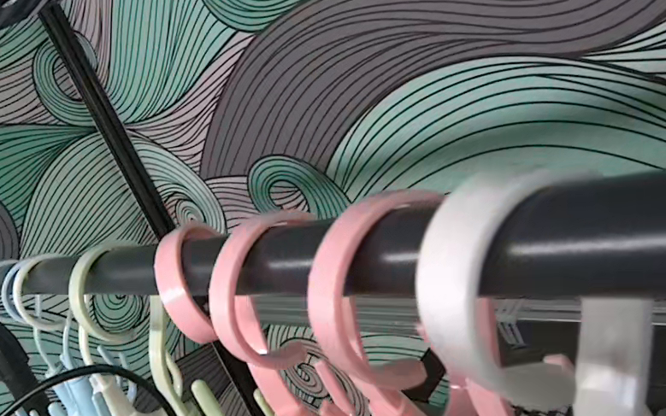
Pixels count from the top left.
Where along the depth axis is the point at (11, 250), counting from the camera, in m? Format: JSON
Answer: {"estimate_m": 0.790}
the point at (72, 38) or the point at (465, 17) nearer to camera
Format: JSON
Answer: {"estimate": "point at (465, 17)"}
How far does the point at (181, 133) sit from the point at (499, 48), in m? Format: JSON
Answer: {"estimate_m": 0.455}
